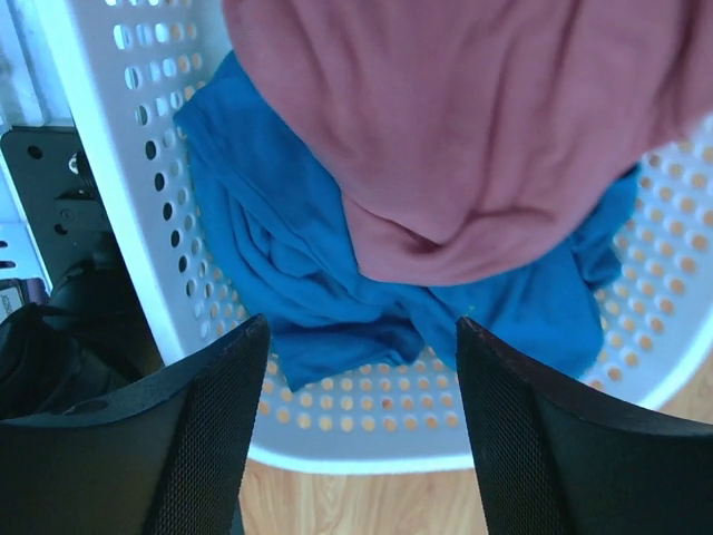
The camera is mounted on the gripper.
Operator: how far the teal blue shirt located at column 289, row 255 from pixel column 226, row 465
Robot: 10.0 cm
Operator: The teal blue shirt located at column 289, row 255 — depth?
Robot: 18.9 cm
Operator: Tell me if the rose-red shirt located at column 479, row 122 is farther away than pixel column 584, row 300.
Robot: no
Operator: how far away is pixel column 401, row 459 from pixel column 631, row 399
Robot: 12.1 cm
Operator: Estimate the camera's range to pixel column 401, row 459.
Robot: 22.5 cm
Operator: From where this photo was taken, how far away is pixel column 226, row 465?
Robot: 10.4 cm
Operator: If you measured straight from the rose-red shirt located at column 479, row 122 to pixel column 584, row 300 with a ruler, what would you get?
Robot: 11.0 cm
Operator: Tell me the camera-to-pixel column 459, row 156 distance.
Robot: 18.5 cm
